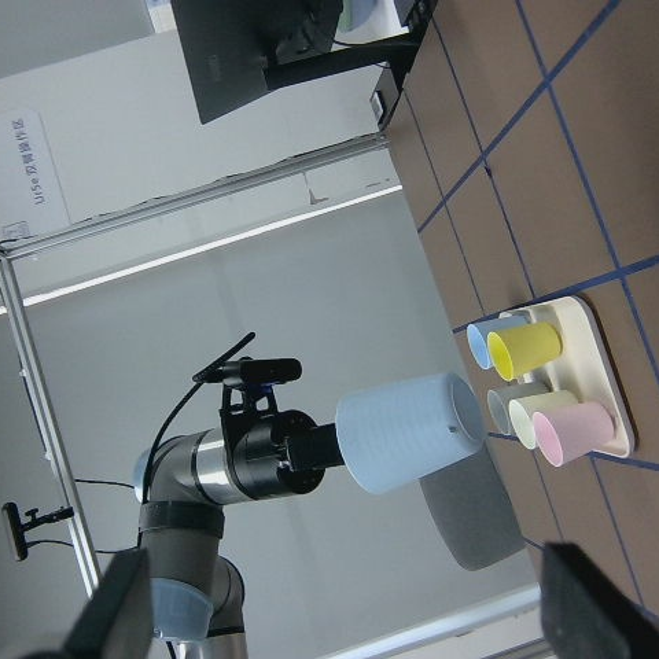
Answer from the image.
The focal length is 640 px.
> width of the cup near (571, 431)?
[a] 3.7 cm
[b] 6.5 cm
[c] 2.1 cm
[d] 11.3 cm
b
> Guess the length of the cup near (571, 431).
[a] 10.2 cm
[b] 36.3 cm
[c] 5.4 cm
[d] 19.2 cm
a
